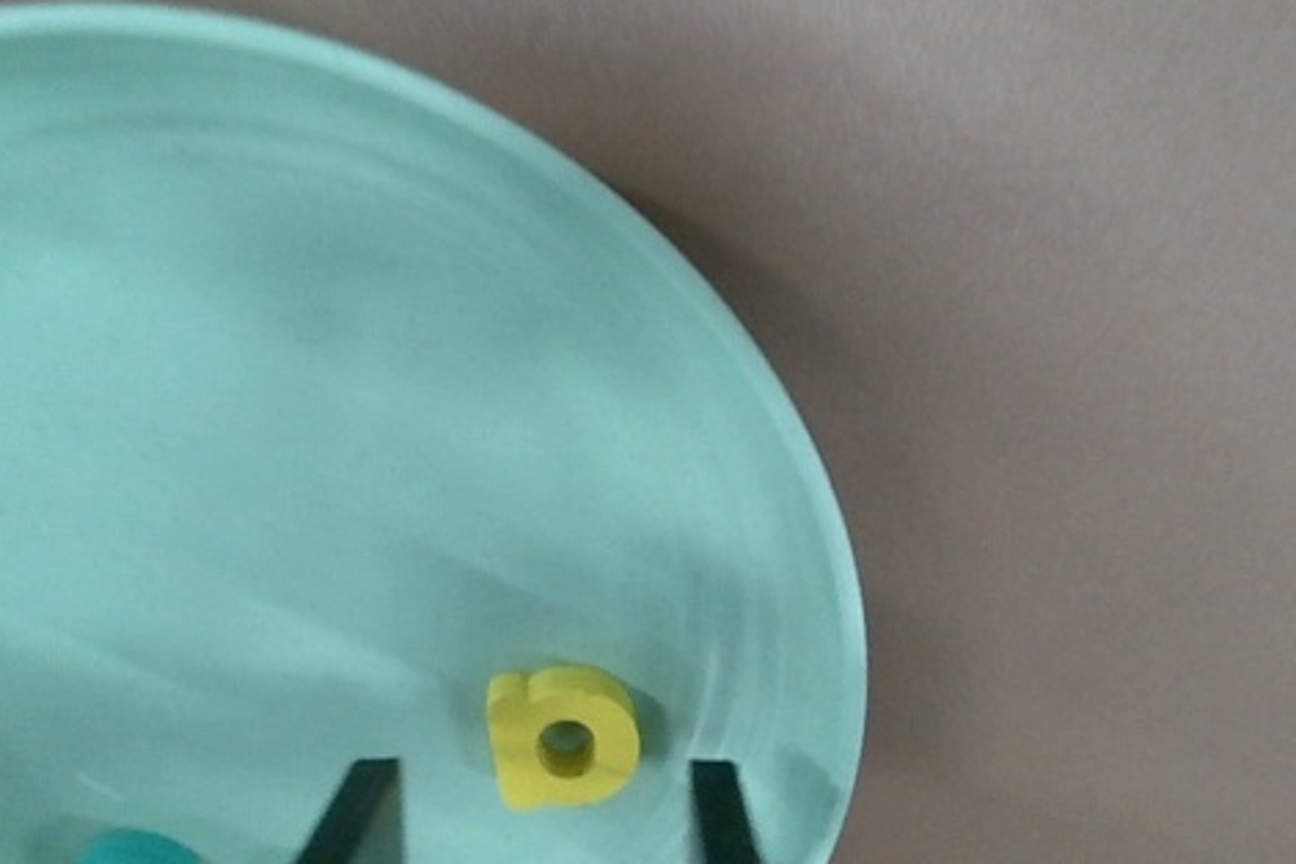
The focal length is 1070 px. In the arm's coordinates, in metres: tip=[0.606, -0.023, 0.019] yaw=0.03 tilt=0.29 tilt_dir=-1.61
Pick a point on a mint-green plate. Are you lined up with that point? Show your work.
Mint-green plate: at (204, 400)
Going straight down, the gripper lands at: (548, 744)
Gap right in the picture ≈ -0.052 m
Gap up in the picture ≈ 0.061 m
Picture right, in the arm's axes = (cos(yaw), sin(yaw)) = (cos(0.03), sin(0.03)) = (1.000, 0.030)
Picture up, in the arm's axes = (-sin(yaw), cos(yaw)) = (-0.030, 1.000)
Move = gap right × picture right + gap up × picture up = -0.052 × (1.000, 0.030) + 0.061 × (-0.030, 1.000) = (-0.054, 0.059) m
Target = tip + move = (0.606, -0.023) + (-0.054, 0.059) = (0.552, 0.036) m
Distance to move = √((-0.054)² + 0.059²) = 0.080 m
Lined up (within 0.02 m)? 0.080 ≥ 0.02, so no
